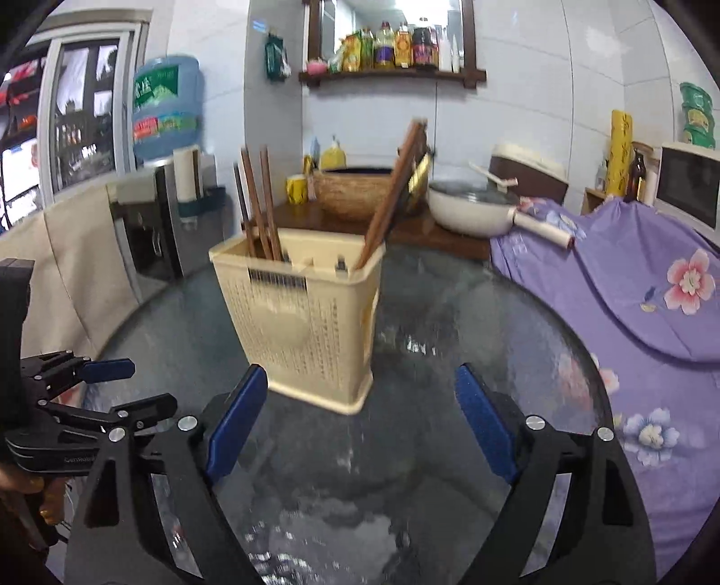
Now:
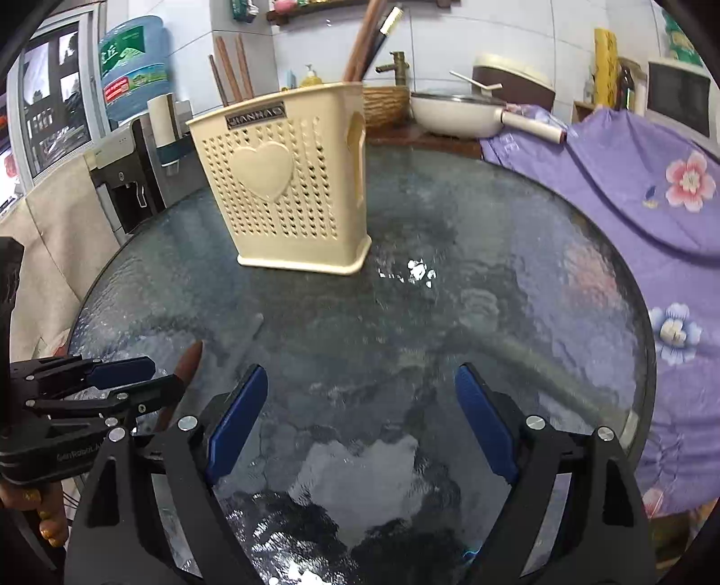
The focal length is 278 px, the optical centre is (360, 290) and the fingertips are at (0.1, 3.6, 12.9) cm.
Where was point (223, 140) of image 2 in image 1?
[245, 285]
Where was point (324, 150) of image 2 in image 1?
[338, 324]
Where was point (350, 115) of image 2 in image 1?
[365, 299]
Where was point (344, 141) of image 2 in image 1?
[358, 322]
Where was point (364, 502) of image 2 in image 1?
[344, 568]
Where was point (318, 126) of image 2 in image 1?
[335, 306]
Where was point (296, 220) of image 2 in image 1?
[307, 364]
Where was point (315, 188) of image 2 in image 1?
[327, 350]
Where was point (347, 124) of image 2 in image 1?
[362, 307]
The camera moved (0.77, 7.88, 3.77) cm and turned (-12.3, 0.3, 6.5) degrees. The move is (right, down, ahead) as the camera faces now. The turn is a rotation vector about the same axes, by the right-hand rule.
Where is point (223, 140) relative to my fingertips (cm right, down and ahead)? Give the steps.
Same point in image 1: (245, 285)
Lens distortion: too large to triangulate
Estimated depth ≈ 17.6 cm
Right of the camera ≈ -10.7 cm
Down from the camera ≈ -11.8 cm
From the fingertips = (right, down, depth) - fingertips = (-10.7, -11.8, 17.6) - (0.1, 3.6, 12.9) = (-10.8, -15.4, 4.7) cm
Between the fingers? no
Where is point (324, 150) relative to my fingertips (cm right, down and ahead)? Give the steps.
Same point in image 1: (338, 324)
Lens distortion: too large to triangulate
Estimated depth ≈ 16.9 cm
Right of the camera ≈ -2.4 cm
Down from the camera ≈ -9.5 cm
From the fingertips = (right, down, depth) - fingertips = (-2.4, -9.5, 16.9) - (0.1, 3.6, 12.9) = (-2.5, -13.1, 4.0) cm
Between the fingers? no
